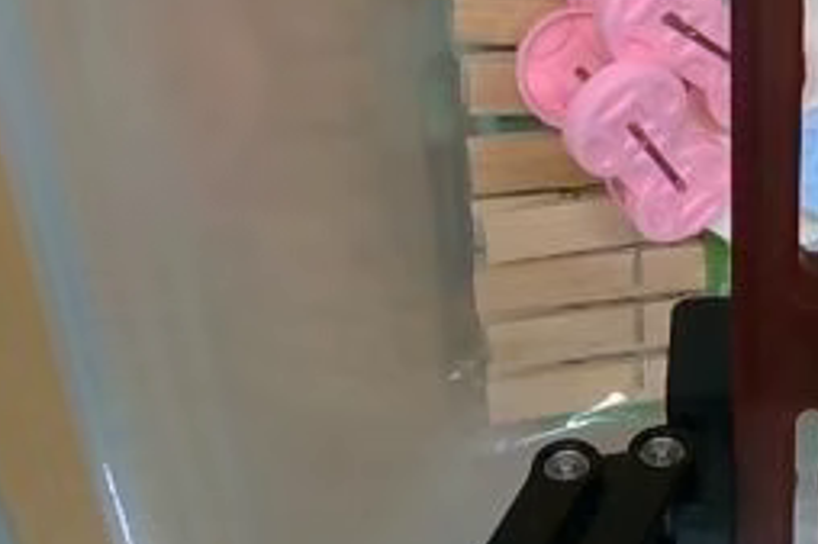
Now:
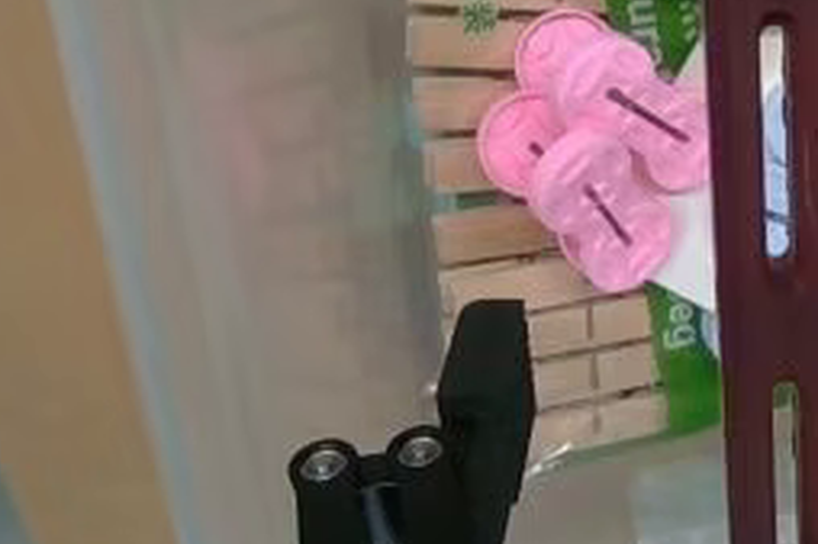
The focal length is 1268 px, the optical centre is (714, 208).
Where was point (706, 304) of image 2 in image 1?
hidden
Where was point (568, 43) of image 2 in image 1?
out of view
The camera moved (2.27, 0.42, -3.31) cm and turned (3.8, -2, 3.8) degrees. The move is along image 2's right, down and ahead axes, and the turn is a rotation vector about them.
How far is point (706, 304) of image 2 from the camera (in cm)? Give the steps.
Same point in image 1: hidden, so can't triangulate
Depth ~ 31.3 cm
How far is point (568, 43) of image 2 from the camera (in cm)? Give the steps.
Same point in image 1: out of view, so can't triangulate
Depth ~ 29.2 cm
